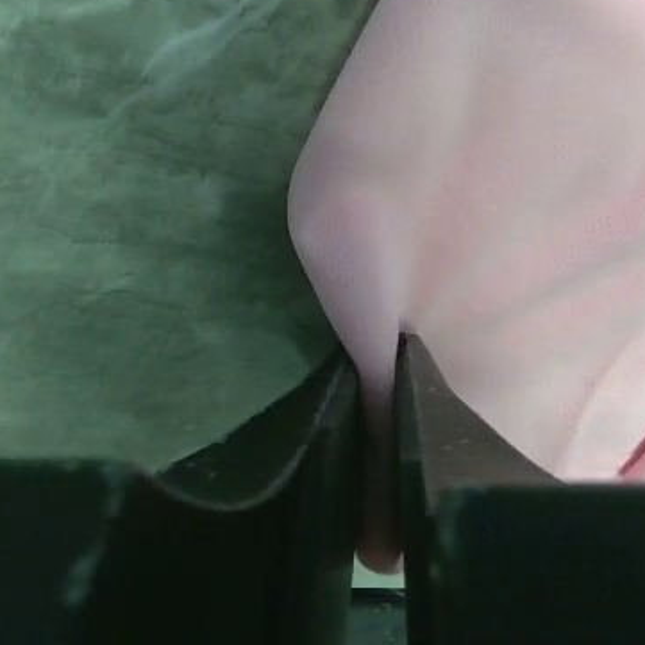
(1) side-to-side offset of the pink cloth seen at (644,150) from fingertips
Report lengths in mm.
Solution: 55 mm to the right
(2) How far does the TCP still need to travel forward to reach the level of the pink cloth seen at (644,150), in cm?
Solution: roughly 3.2 cm
